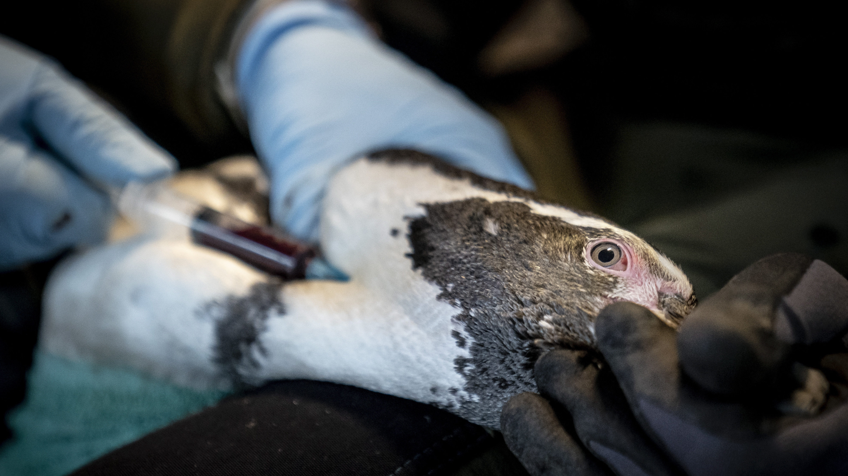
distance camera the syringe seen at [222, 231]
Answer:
Looks like 21.4 cm.
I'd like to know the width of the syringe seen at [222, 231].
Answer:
The syringe seen at [222, 231]: about 1.4 cm.
